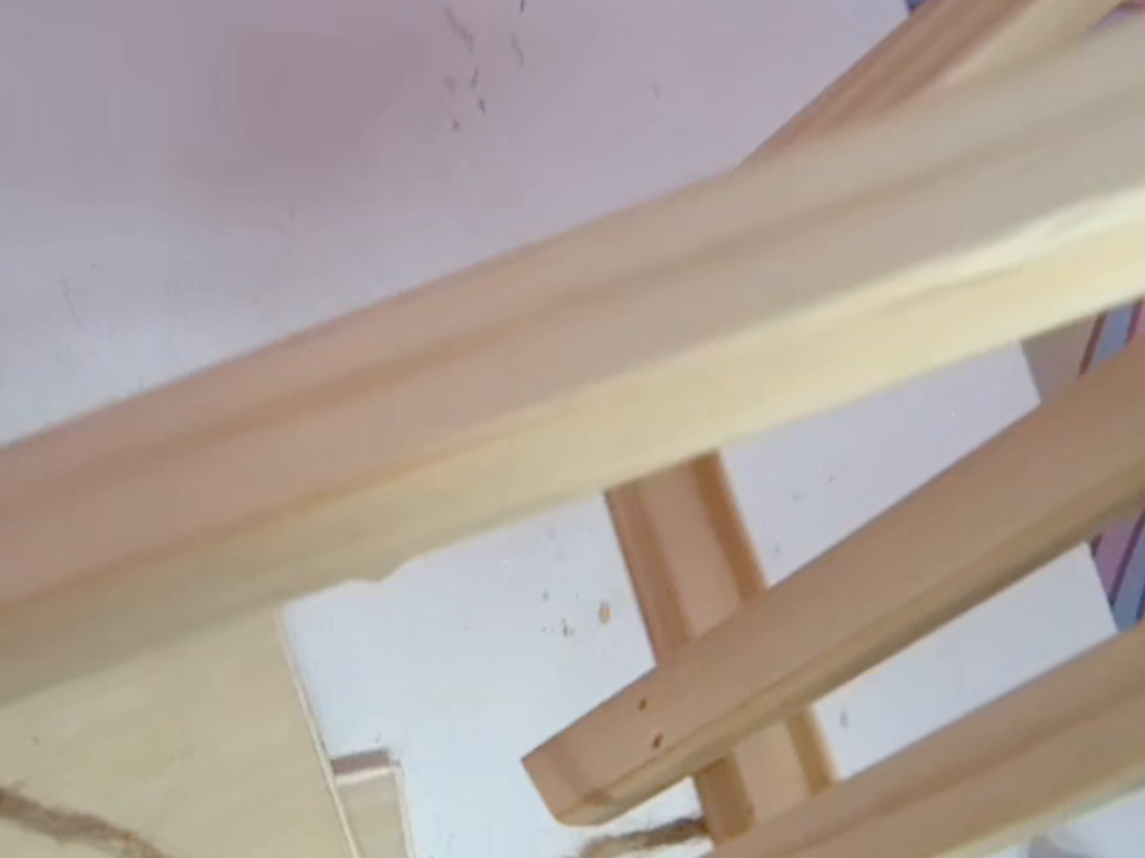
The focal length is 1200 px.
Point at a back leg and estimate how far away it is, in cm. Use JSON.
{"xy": [409, 387], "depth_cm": 7.7}
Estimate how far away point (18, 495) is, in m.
0.084
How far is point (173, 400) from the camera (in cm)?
8.1
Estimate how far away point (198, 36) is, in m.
0.421
